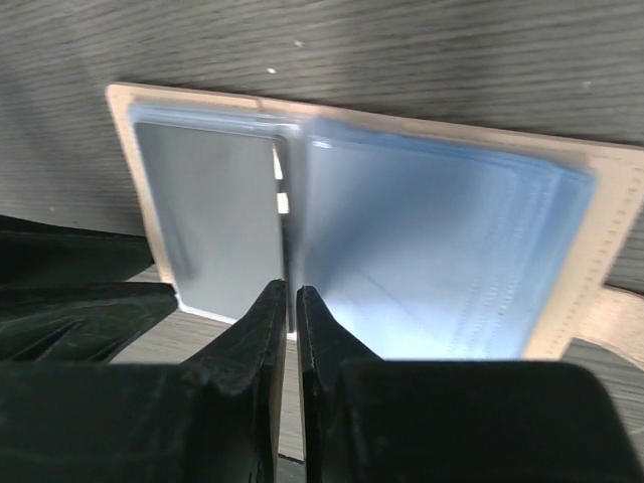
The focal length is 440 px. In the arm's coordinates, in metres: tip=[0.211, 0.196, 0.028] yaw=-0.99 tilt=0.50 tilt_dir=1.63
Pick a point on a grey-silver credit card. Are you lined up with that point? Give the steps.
Grey-silver credit card: pixel (213, 211)
Spot straight below the gripper: (306, 269)
Error right in the image ≈ -0.037 m
Error up in the image ≈ 0.015 m
Image right, in the arm's axes = (cos(yaw), sin(yaw)) = (cos(-0.99), sin(-0.99)) = (0.549, -0.836)
Image up, in the arm's axes = (-sin(yaw), cos(yaw)) = (0.836, 0.549)
Move = error right × image right + error up × image up = -0.037 × (0.549, -0.836) + 0.015 × (0.836, 0.549) = (-0.008, 0.039) m
New position = tip + move = (0.211, 0.196) + (-0.008, 0.039) = (0.203, 0.235) m
Distance to move = √((-0.008)² + 0.039²) = 0.040 m
Lined up (within 0.02 m)? 0.040 ≥ 0.02, so no
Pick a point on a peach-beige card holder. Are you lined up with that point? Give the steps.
Peach-beige card holder: pixel (620, 200)
Spot straight below the gripper: (306, 269)
Error right in the image ≈ 0.082 m
Error up in the image ≈ 0.048 m
Image right, in the arm's axes = (cos(yaw), sin(yaw)) = (cos(-0.99), sin(-0.99)) = (0.549, -0.836)
Image up, in the arm's axes = (-sin(yaw), cos(yaw)) = (0.836, 0.549)
Move = error right × image right + error up × image up = 0.082 × (0.549, -0.836) + 0.048 × (0.836, 0.549) = (0.085, -0.042) m
New position = tip + move = (0.211, 0.196) + (0.085, -0.042) = (0.296, 0.154) m
Distance to move = √(0.085² + (-0.042)²) = 0.095 m
Lined up (within 0.02 m)? 0.095 ≥ 0.02, so no
